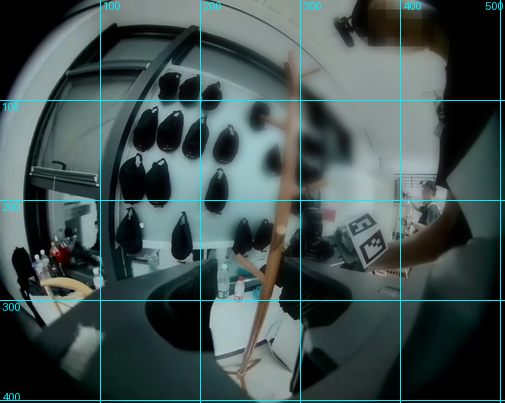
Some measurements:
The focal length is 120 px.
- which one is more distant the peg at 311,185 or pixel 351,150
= pixel 351,150
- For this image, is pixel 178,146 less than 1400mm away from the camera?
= Yes.
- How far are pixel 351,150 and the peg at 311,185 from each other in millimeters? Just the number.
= 2331
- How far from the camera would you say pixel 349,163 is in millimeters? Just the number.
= 1680
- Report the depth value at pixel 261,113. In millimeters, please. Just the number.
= 768
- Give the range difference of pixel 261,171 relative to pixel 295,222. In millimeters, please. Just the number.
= -214
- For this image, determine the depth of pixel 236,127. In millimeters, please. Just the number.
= 776
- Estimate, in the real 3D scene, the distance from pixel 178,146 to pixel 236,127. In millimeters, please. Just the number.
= 424
